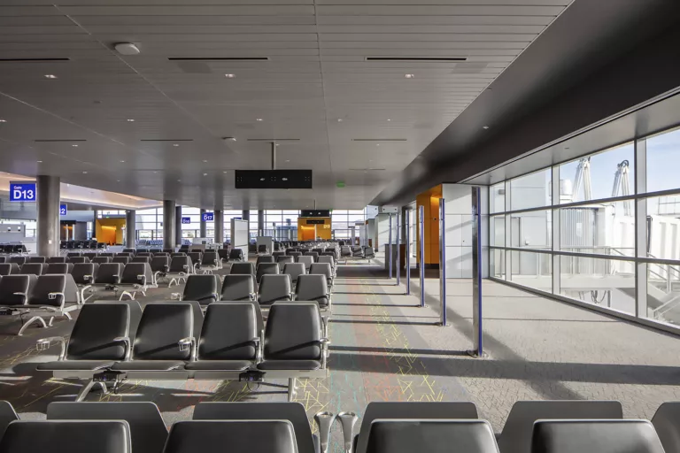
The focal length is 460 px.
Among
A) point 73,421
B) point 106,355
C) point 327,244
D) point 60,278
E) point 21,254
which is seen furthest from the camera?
point 327,244

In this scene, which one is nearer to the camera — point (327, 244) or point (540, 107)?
point (540, 107)

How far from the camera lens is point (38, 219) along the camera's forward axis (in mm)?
14609

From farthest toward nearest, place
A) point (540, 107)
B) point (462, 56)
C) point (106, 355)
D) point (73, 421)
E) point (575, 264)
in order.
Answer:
point (575, 264) > point (540, 107) > point (462, 56) > point (106, 355) > point (73, 421)

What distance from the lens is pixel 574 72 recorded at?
6.67m

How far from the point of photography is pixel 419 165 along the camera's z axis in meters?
15.8

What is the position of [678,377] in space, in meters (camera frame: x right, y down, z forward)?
(3.53, 1.57, 4.78)

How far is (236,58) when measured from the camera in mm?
4895

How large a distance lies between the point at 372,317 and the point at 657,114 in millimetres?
5188

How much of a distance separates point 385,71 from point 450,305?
19.2ft

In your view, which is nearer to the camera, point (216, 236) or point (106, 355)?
point (106, 355)

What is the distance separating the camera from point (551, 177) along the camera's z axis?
37.2ft

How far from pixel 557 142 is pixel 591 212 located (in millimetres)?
6500

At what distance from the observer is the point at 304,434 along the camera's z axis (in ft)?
6.16

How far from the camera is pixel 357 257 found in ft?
95.2

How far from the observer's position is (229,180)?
53.3 feet

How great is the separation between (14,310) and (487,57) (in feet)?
23.8

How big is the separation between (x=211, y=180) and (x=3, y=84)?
10.8 metres

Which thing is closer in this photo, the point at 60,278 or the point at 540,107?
the point at 60,278

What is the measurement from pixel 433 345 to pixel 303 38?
13.5 ft

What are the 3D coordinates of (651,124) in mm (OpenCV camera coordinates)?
(4480, -1472, 6605)

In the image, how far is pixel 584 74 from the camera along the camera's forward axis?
673 cm

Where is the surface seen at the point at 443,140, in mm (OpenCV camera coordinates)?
(2592, -2169, 11531)
